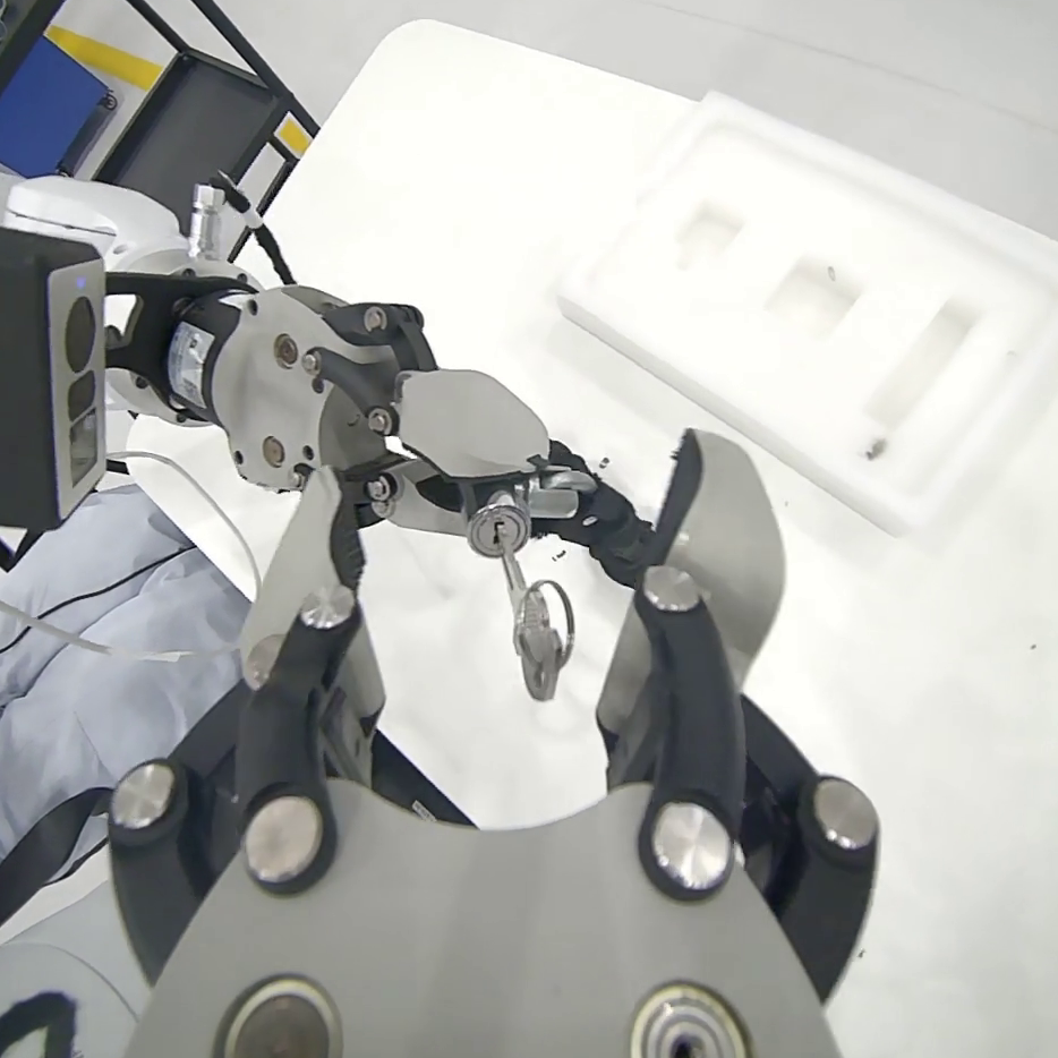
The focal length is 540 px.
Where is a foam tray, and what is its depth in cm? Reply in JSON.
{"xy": [820, 415], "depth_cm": 36.3}
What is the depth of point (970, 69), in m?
0.963
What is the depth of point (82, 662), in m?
0.647
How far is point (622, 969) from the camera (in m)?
0.047
